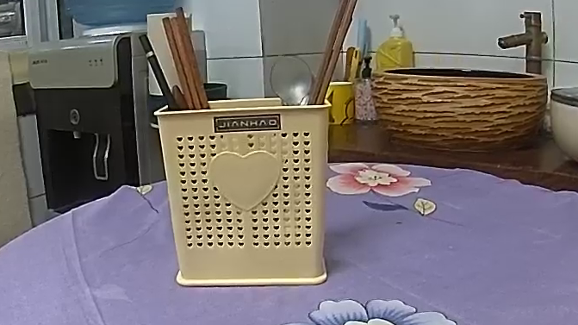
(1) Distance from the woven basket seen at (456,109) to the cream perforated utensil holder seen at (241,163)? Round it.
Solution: About 63 centimetres.
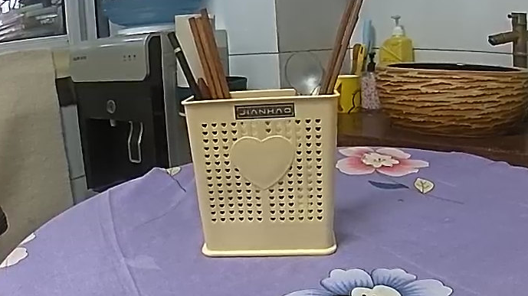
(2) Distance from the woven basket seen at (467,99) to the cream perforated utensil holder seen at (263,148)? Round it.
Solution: About 64 centimetres.
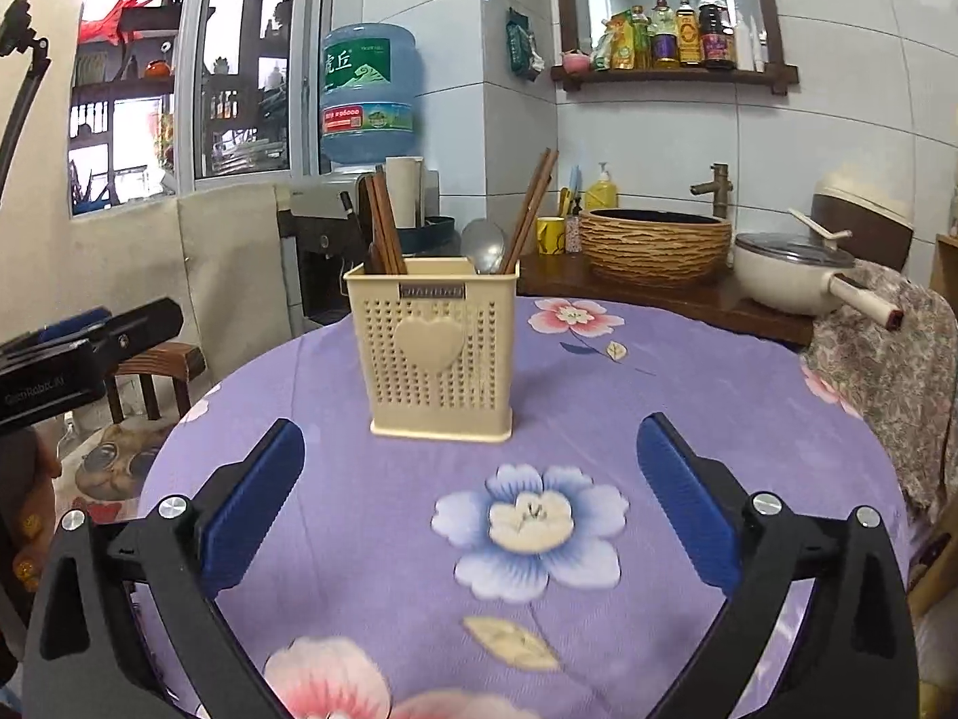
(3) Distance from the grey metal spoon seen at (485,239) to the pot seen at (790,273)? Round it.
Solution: About 60 centimetres.
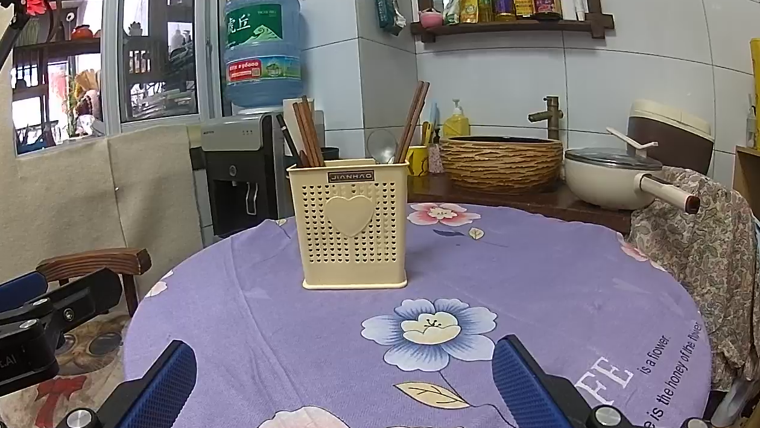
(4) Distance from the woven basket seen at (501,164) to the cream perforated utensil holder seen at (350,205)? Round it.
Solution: About 63 centimetres.
